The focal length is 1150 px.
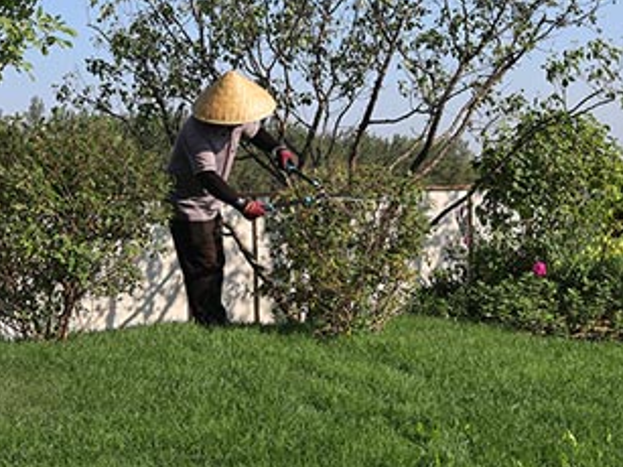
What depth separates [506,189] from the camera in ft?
35.7

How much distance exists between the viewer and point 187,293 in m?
8.92

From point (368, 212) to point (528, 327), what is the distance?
1851mm

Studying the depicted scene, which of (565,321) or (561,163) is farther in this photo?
(561,163)

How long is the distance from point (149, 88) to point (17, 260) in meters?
4.78

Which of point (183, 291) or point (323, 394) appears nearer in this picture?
point (323, 394)

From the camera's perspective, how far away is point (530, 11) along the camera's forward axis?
1183cm

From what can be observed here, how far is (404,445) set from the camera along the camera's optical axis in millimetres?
5250

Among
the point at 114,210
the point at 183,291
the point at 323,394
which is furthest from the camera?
the point at 183,291

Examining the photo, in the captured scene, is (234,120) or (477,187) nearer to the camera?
(234,120)

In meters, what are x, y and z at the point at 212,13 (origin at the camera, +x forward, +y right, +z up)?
(11.67, -1.01, 2.24)

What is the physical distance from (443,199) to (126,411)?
6115 millimetres

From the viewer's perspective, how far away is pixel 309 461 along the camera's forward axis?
5.05 meters

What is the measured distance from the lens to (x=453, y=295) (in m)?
10.0

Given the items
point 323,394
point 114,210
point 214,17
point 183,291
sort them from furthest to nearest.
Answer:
point 214,17 → point 183,291 → point 114,210 → point 323,394

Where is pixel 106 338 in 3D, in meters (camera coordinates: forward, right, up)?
(7.88, -1.37, -0.70)

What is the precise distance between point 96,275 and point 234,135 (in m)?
1.48

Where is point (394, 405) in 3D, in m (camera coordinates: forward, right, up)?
(6.00, 0.43, -0.89)

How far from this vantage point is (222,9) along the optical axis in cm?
1160

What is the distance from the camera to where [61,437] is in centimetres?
541

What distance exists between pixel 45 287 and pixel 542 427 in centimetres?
369

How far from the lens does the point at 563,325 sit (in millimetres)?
8874

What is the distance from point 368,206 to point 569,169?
3.41 m
